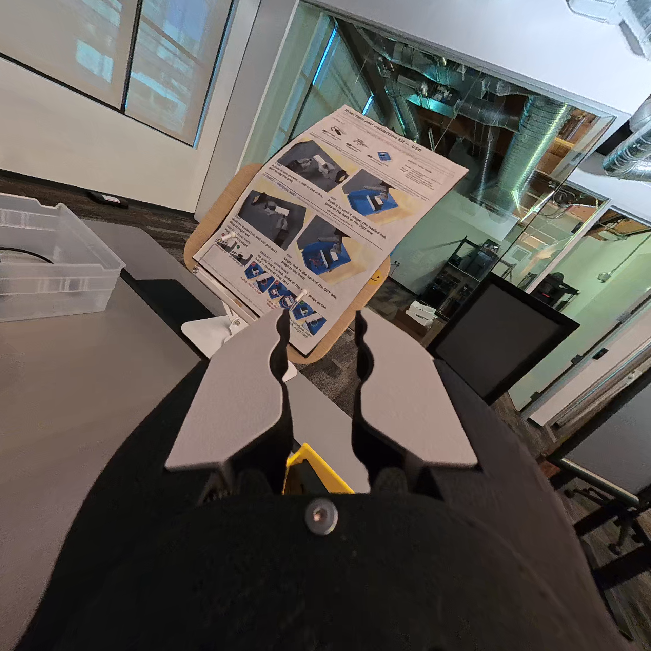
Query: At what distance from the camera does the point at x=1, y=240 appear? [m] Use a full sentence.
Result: Measured from the camera, the point at x=1, y=240 is 0.463 metres away.
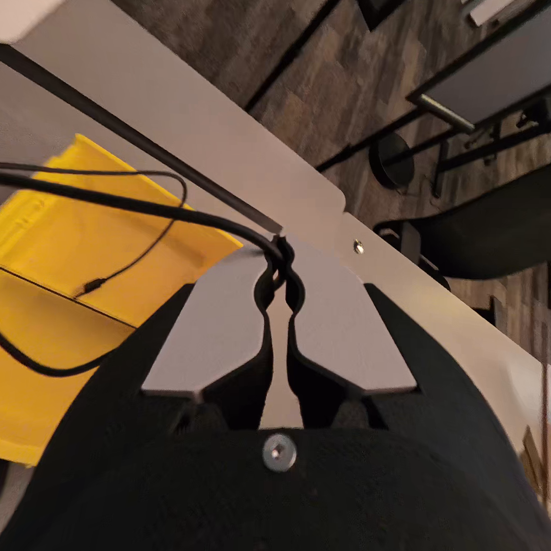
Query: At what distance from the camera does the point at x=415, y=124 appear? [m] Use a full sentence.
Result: Measured from the camera, the point at x=415, y=124 is 2.071 metres away.
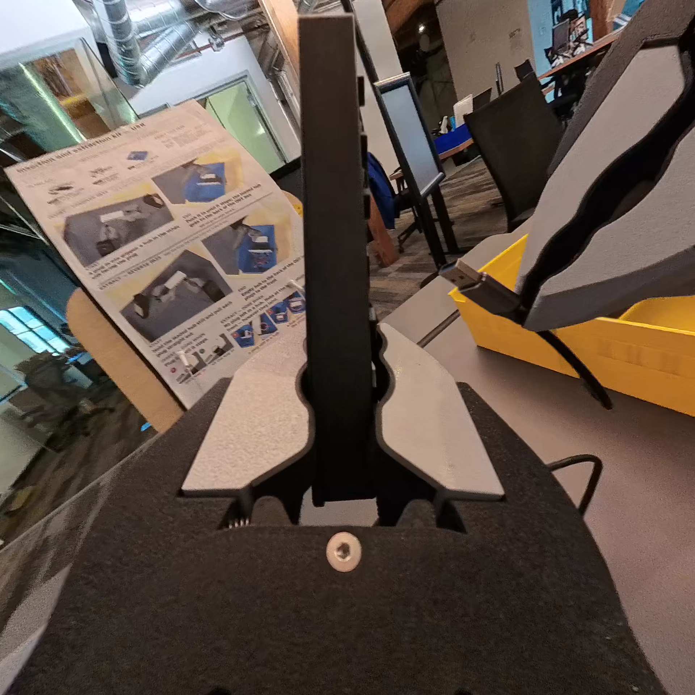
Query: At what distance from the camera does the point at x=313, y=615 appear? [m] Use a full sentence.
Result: Measured from the camera, the point at x=313, y=615 is 0.043 metres away.
